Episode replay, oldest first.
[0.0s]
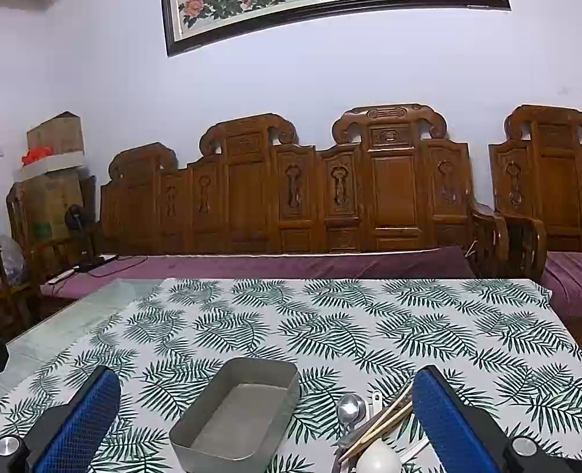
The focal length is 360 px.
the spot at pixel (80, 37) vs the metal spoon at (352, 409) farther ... The spot at pixel (80, 37).
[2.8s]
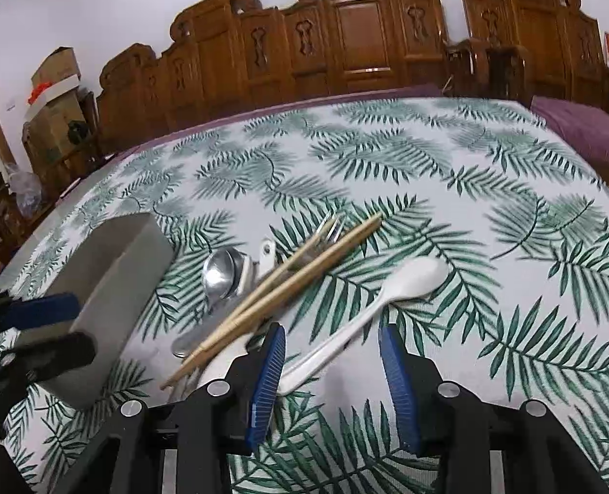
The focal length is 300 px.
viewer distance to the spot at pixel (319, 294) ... 0.2 m.
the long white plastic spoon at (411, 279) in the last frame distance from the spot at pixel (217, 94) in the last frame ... 1.5 m.
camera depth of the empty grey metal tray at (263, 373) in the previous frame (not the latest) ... 0.5 m.
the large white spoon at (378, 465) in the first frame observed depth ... 0.3 m.
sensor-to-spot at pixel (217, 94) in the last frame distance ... 1.3 m.
